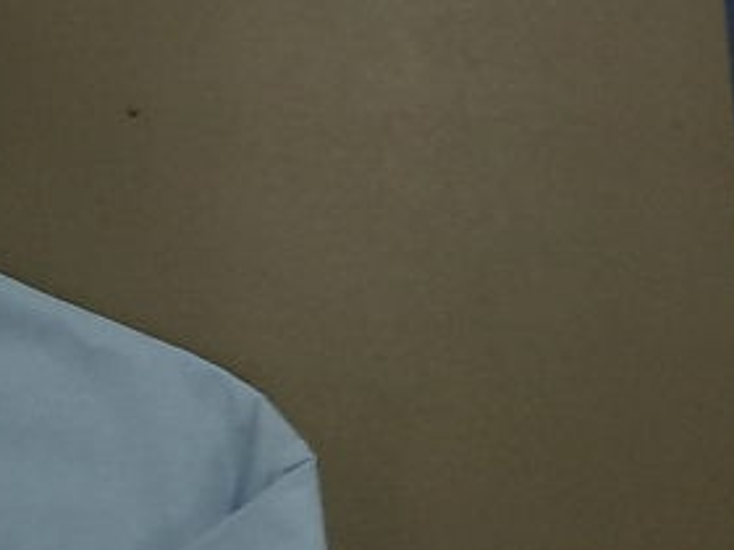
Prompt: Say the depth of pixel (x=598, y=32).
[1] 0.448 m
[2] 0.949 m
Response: [1]

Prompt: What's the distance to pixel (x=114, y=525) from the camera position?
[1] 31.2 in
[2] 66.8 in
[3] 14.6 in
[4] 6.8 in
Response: [3]

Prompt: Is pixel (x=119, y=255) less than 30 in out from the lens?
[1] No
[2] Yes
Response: [2]

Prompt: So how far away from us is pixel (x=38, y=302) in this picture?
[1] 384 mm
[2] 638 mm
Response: [1]

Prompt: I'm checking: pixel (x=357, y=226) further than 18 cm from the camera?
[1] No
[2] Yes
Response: [2]

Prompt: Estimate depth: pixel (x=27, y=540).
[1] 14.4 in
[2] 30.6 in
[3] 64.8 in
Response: [1]

